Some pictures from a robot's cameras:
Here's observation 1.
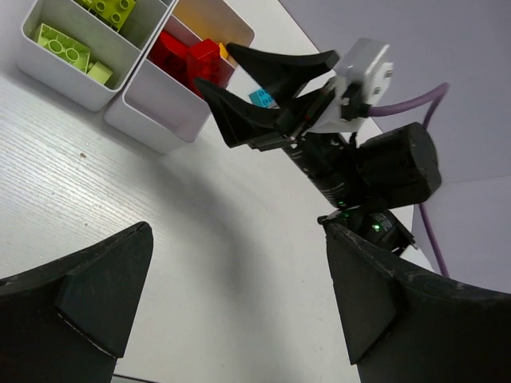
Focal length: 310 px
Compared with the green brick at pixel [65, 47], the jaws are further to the right in the image.
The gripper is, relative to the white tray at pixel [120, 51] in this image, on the right.
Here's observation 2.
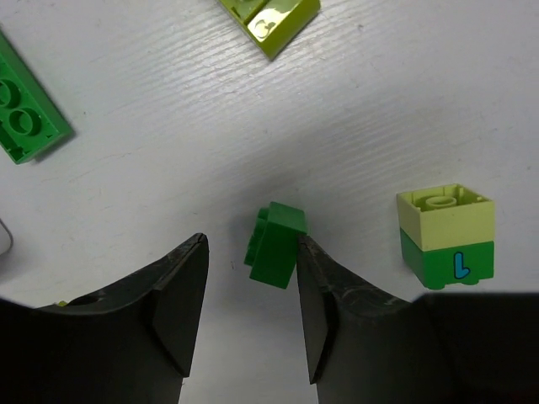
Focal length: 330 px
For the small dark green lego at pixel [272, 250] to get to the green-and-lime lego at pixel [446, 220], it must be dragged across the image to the right.
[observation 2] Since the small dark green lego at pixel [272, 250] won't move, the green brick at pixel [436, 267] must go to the left in the image to meet it.
